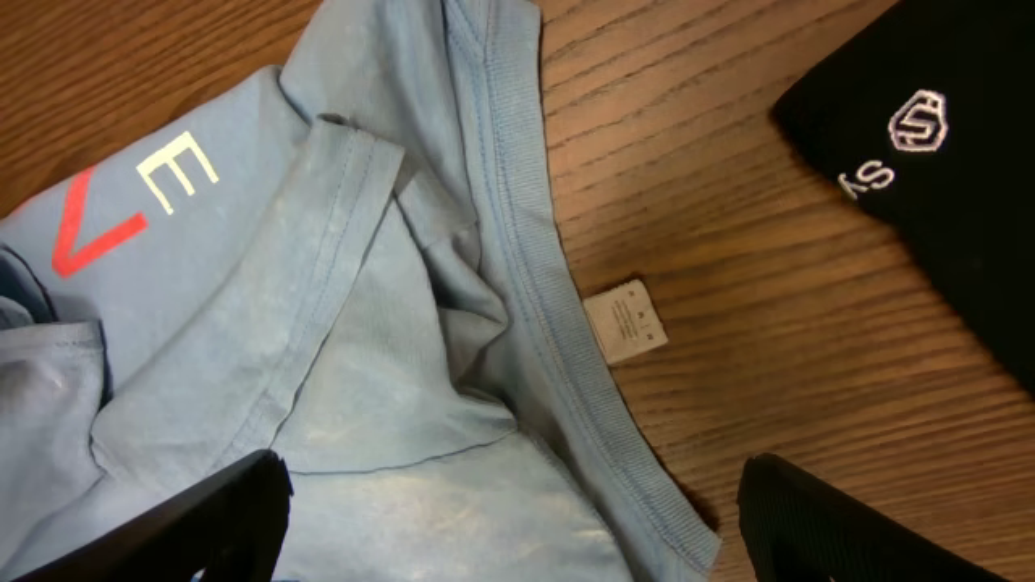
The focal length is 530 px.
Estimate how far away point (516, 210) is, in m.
0.197
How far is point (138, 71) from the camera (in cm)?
21.9
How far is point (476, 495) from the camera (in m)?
0.207
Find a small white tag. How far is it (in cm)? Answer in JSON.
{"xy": [620, 309], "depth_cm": 19.7}
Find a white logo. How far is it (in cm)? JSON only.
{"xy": [917, 128], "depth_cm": 15.2}
